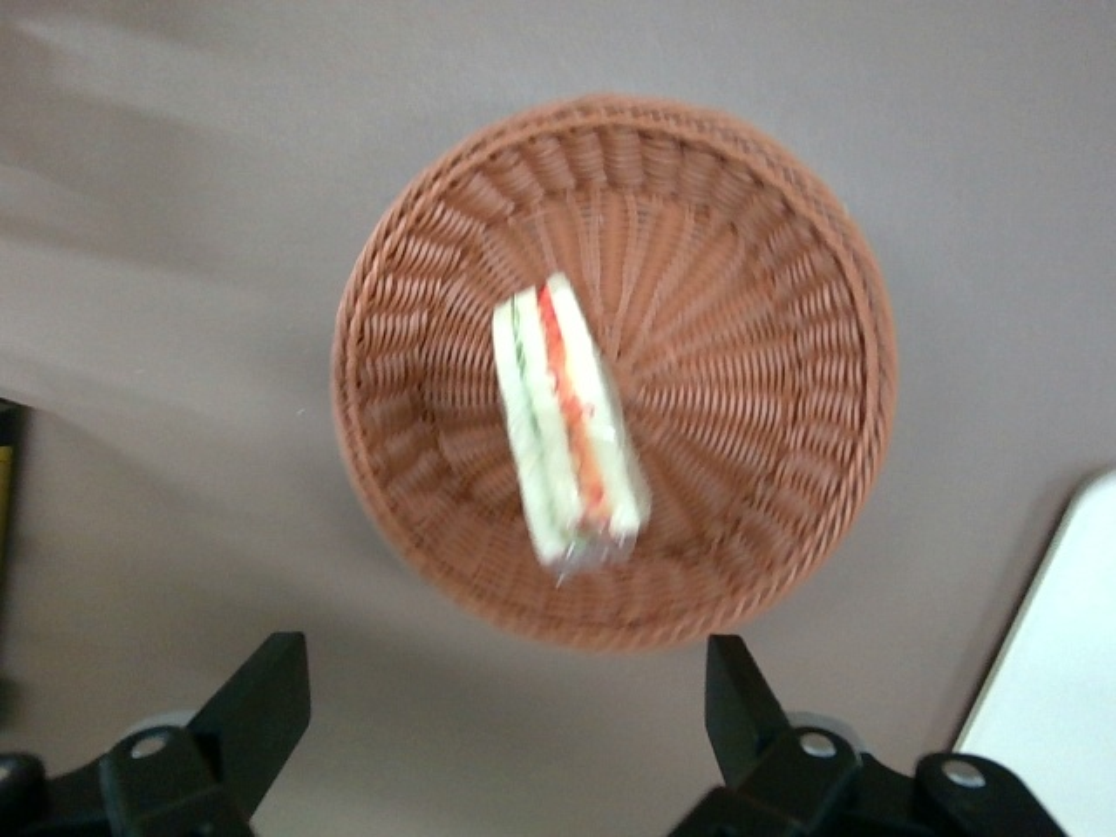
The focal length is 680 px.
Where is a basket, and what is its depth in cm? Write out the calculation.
Location: (768, 314)
Opposite edges: (395, 202), (836, 541)
Size in pixels = sqrt((836 - 395)^2 + (541 - 202)^2) = 556 px
Physical size ≈ 28.7 cm
Distance = focal length * physical size / size in pixels = 680 * 28.7 / 556 = 35.1 cm
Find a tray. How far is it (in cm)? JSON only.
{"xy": [1068, 700], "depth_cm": 43.3}
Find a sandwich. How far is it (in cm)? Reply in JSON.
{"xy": [567, 428], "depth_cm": 31.4}
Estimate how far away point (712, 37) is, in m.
0.361
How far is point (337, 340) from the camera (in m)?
0.353
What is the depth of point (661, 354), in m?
0.381
